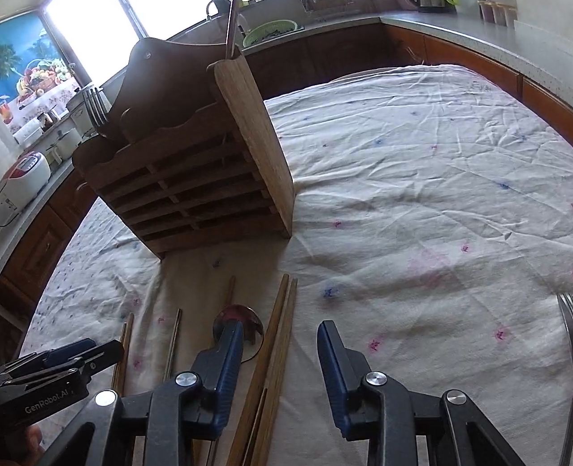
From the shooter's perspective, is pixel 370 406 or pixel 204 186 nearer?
pixel 370 406

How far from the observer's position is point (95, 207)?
469mm

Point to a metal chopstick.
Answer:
(234, 2)

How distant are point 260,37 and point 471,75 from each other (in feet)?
4.28

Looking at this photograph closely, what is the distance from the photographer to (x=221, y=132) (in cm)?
15.6

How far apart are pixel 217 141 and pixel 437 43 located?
2.513 ft

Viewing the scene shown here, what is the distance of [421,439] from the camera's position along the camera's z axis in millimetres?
95

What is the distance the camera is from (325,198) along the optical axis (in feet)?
0.77

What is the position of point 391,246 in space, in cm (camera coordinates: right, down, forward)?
(7.2, 0.8, 17.9)

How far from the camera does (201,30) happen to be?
1.40 m

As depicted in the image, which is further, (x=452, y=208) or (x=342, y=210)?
(x=342, y=210)

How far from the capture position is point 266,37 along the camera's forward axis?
123.1cm

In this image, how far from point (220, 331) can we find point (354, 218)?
12.8 cm

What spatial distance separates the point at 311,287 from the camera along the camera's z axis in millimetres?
179

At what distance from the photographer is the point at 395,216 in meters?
0.20

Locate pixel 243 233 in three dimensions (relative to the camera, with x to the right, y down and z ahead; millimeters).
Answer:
(-34, 0, 222)

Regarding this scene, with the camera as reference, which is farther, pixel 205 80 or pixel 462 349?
pixel 205 80

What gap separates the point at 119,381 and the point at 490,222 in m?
0.31
